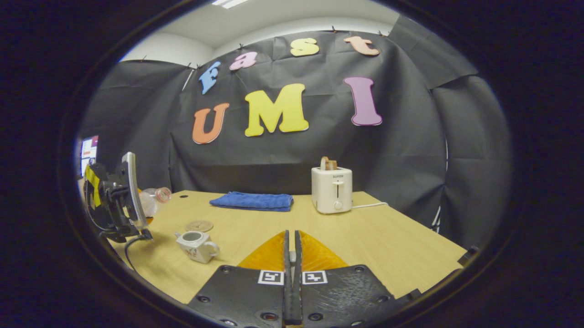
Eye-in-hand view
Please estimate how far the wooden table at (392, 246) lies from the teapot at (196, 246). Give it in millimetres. Approximately 391 millimetres
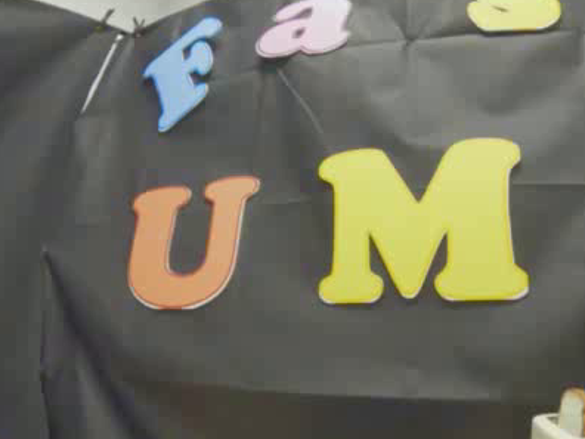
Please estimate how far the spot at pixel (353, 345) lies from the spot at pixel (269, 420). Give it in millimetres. Approximately 225 millimetres
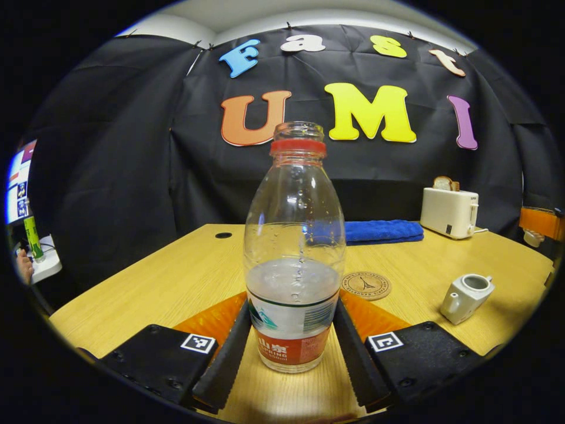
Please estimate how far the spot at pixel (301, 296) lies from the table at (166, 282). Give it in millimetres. Approximately 301 millimetres
